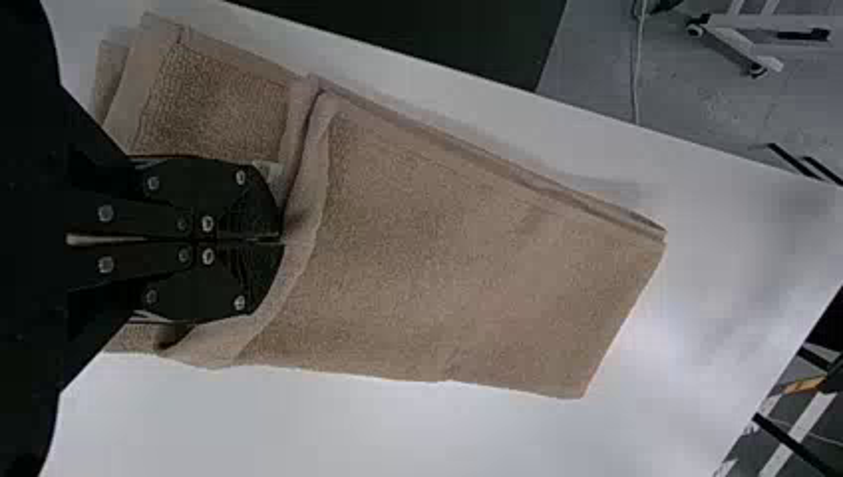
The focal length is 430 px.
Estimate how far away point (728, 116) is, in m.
1.66
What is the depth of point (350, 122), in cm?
23.2
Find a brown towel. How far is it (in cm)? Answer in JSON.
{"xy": [470, 283], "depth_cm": 31.6}
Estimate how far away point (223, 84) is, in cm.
20.5
